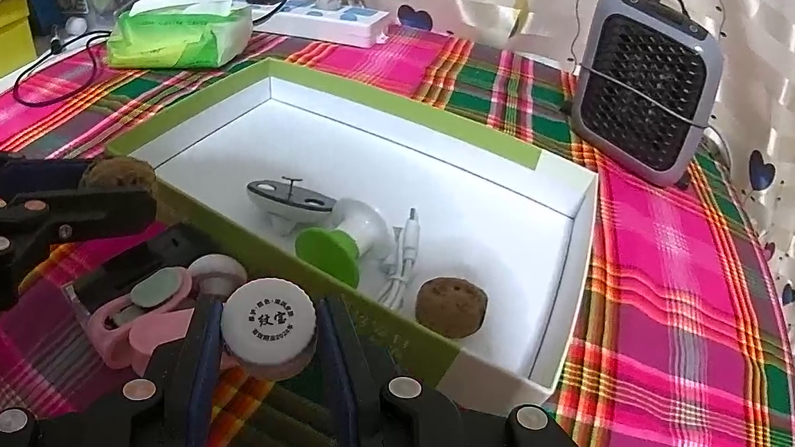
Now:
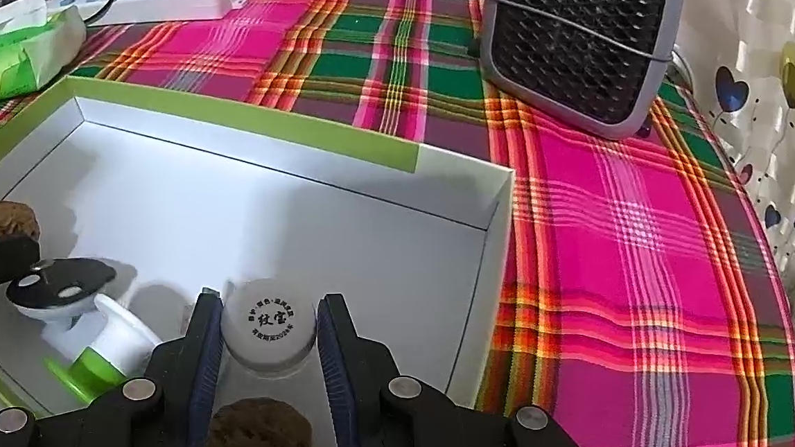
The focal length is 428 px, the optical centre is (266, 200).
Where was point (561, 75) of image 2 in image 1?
[628, 130]
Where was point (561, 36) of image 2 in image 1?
[631, 102]
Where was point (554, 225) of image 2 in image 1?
[616, 227]
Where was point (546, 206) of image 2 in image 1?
[611, 215]
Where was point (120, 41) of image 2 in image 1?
[282, 47]
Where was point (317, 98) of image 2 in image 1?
hidden
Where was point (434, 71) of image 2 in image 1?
[536, 118]
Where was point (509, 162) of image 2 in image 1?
hidden
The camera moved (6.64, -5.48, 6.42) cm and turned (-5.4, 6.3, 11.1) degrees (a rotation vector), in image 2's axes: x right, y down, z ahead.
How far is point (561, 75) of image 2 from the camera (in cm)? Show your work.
In image 1: (628, 130)
Lens distortion: too large to triangulate
Depth by eye ≈ 18.9 cm
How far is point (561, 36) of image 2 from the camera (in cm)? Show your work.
In image 1: (631, 102)
Lens distortion: too large to triangulate
Depth by eye ≈ 17.9 cm
